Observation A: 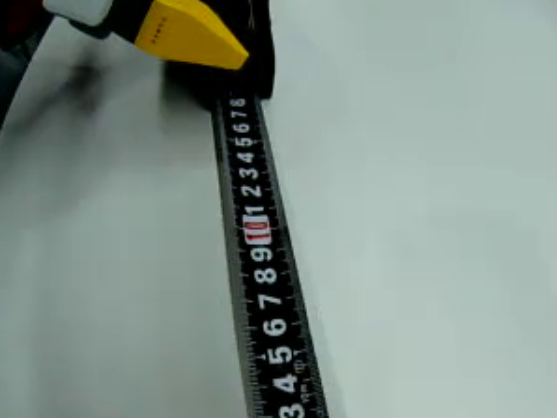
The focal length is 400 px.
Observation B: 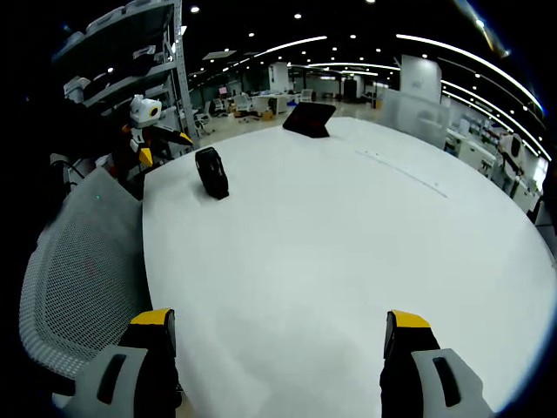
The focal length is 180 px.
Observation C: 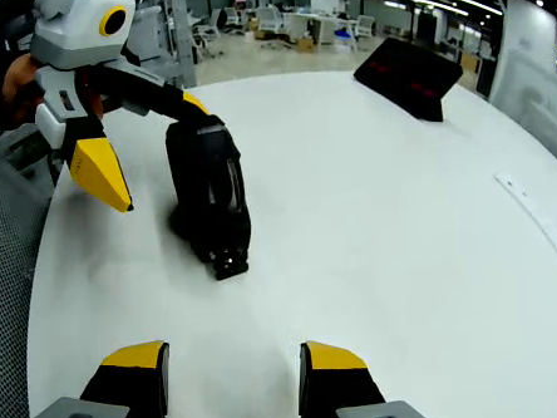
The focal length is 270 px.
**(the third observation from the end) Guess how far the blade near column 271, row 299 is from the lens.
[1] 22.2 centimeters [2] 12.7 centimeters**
2

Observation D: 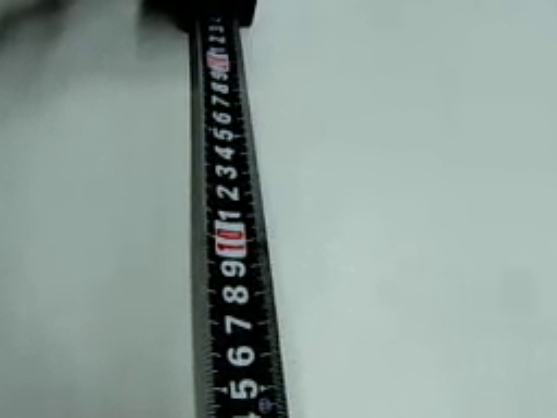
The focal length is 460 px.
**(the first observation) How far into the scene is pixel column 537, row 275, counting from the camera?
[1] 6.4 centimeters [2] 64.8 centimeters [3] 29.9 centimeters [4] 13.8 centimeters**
4

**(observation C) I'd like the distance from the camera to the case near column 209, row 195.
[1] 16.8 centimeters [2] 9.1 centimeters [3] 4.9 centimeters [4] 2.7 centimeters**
1

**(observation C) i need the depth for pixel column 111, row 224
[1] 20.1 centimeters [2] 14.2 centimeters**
1

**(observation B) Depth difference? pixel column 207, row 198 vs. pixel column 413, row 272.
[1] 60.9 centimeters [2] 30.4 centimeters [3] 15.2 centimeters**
3

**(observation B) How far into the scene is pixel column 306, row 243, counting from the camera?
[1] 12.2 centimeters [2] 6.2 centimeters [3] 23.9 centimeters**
3

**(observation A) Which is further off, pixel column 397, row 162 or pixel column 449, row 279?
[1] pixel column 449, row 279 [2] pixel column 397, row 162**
2

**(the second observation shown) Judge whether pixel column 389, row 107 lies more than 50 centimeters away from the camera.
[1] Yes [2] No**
1

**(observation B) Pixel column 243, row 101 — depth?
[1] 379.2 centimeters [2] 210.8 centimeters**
1

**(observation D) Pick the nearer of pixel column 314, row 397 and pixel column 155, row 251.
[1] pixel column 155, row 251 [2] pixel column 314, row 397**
2

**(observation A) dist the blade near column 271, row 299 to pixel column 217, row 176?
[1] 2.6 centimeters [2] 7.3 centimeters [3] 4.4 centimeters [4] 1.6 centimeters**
2

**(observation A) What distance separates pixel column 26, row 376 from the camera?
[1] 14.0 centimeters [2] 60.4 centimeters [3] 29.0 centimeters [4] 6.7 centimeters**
1

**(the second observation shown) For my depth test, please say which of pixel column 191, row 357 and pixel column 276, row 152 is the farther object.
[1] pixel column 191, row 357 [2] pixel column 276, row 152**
2

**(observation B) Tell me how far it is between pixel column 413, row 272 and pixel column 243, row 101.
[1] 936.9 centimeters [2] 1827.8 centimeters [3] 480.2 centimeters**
3

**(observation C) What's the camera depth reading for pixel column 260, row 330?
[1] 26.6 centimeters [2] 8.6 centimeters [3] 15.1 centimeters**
3

